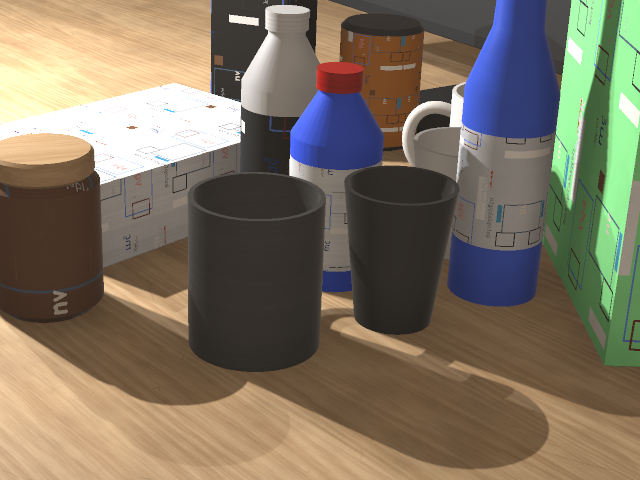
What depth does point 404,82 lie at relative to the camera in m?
1.024

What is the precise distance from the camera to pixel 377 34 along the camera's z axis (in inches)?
39.45

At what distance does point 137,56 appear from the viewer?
1325 mm

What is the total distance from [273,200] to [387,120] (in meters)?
0.344

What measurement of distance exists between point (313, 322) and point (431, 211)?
0.310 feet

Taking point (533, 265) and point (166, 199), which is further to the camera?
point (166, 199)

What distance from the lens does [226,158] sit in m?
0.855

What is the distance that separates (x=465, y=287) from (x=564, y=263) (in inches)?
3.09

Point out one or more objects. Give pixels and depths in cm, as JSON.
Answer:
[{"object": "can", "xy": [386, 67], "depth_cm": 101.3}, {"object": "jar", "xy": [49, 228], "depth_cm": 68.6}]

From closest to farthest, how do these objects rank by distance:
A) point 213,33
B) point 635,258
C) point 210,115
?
1. point 635,258
2. point 210,115
3. point 213,33

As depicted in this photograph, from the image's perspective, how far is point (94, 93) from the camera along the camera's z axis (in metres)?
1.181

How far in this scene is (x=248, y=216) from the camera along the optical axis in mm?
714

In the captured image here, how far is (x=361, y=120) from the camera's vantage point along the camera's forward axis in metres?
0.741

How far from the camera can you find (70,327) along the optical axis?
712mm

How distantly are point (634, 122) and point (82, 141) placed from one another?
0.327 m

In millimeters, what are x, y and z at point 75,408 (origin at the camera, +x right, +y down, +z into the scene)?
(-131, 90, 626)

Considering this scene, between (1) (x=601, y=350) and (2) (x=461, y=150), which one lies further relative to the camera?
(2) (x=461, y=150)

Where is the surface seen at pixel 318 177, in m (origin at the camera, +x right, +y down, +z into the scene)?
(-0.001, -0.040, 0.743)
